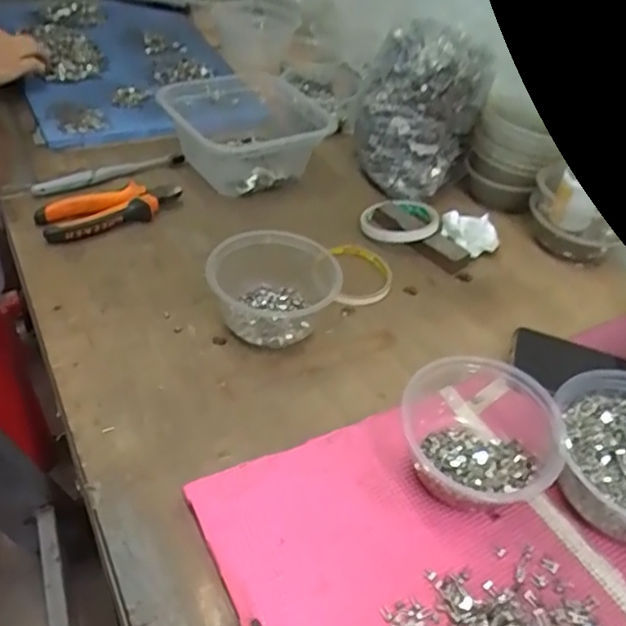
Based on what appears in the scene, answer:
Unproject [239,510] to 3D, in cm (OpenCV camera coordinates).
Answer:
(-5.0, 13.3, 42.1)

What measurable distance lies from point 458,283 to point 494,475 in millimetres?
268

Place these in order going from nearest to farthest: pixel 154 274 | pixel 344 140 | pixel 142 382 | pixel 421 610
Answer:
pixel 421 610 → pixel 142 382 → pixel 154 274 → pixel 344 140

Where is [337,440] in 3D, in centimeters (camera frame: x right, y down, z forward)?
(1.8, 9.7, 47.8)

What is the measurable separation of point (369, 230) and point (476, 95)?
198mm

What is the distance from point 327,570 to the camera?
0.402 metres

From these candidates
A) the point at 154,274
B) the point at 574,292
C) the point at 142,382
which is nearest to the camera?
the point at 142,382

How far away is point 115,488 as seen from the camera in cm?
44.1

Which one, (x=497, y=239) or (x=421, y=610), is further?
(x=497, y=239)

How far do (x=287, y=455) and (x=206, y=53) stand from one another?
0.829 m

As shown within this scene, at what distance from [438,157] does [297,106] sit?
8.64 inches

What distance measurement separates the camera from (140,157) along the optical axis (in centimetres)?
76.7

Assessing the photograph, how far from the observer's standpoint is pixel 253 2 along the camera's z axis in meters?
1.104

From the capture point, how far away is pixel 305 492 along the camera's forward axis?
0.439m

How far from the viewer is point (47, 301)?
554 mm

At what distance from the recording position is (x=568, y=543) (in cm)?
43.5

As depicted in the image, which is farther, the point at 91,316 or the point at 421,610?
the point at 91,316

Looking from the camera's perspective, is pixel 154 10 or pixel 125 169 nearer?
pixel 125 169

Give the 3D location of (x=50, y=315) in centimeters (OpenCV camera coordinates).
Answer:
(-23.2, 0.3, 55.2)

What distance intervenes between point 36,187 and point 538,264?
21.91 inches

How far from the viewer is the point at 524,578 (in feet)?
1.345

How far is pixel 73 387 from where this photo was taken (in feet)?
1.642

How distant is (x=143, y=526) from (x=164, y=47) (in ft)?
2.726
